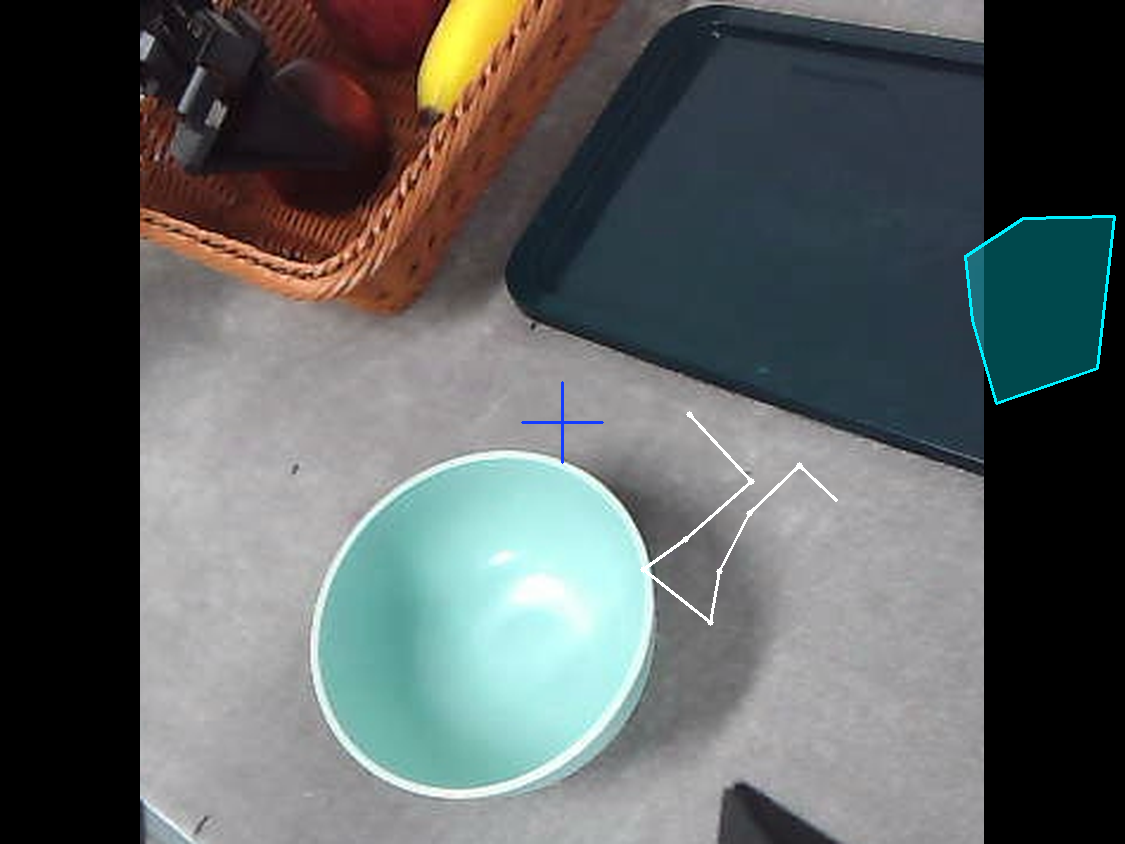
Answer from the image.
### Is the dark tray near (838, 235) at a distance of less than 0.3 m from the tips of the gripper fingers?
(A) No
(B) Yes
(A) No

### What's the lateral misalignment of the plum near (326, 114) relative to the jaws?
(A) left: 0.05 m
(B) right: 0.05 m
(A) left: 0.05 m

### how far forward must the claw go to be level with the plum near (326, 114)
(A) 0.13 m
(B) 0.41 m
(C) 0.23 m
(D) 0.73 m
(B) 0.41 m

